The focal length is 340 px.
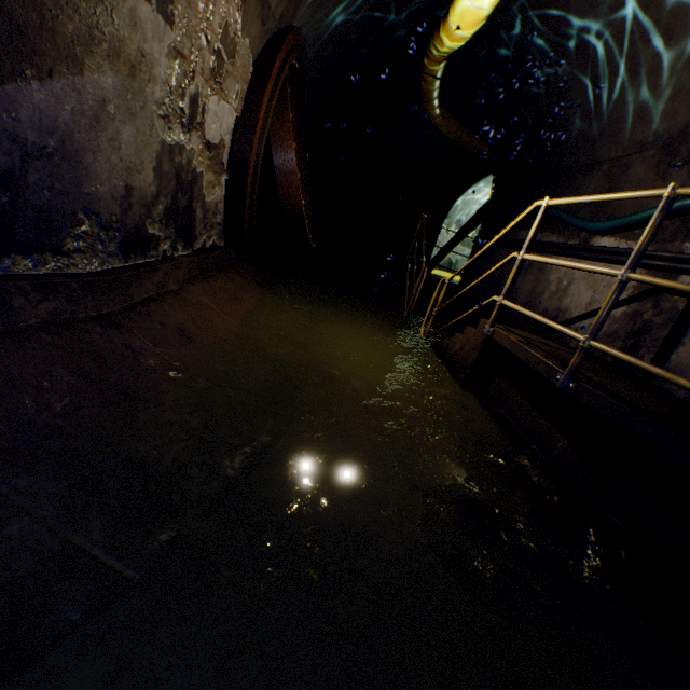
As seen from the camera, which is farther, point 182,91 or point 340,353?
point 340,353

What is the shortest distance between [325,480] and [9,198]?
2194 millimetres

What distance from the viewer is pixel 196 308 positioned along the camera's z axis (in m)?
3.14

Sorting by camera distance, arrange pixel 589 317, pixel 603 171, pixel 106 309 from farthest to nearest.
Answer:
pixel 603 171 → pixel 589 317 → pixel 106 309

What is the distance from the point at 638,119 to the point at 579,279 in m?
1.85

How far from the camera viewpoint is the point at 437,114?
808cm

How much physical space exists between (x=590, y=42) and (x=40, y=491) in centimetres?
664

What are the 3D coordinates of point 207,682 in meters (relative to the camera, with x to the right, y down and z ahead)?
(-0.44, 1.09, 1.11)

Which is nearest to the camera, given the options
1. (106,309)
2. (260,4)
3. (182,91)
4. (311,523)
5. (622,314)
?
(311,523)

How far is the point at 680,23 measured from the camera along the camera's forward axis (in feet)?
10.7

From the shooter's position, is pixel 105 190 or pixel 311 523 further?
pixel 105 190

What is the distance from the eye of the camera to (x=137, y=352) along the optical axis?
2.20 m

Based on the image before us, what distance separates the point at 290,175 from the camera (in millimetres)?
4207

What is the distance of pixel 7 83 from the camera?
149cm

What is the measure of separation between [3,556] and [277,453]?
1298 mm

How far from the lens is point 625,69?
13.0 ft

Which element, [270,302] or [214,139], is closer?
[214,139]

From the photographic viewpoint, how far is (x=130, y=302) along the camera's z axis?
2.53 metres

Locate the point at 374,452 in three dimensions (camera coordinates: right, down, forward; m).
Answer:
(0.22, 0.80, 2.58)

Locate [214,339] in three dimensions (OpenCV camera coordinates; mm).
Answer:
(-1124, -51, 2961)

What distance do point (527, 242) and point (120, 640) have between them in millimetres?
3805

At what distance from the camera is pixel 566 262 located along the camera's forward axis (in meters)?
2.69

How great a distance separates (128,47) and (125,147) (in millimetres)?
505
